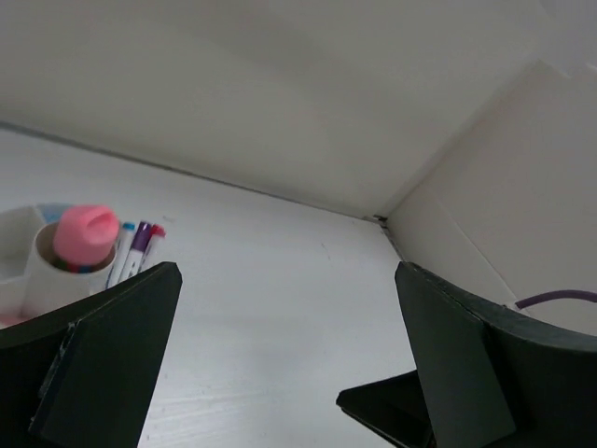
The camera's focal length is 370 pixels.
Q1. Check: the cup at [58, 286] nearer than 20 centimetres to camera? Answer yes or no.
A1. No.

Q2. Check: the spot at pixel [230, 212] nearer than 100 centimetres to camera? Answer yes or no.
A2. Yes.

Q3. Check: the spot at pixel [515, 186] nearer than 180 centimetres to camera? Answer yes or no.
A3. Yes.

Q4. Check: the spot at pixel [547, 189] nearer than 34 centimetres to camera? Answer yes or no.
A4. No.

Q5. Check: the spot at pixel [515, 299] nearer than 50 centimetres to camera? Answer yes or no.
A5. No.

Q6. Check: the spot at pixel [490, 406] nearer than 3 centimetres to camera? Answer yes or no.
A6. No.

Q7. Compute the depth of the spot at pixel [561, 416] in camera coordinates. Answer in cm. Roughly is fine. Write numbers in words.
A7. Six centimetres.

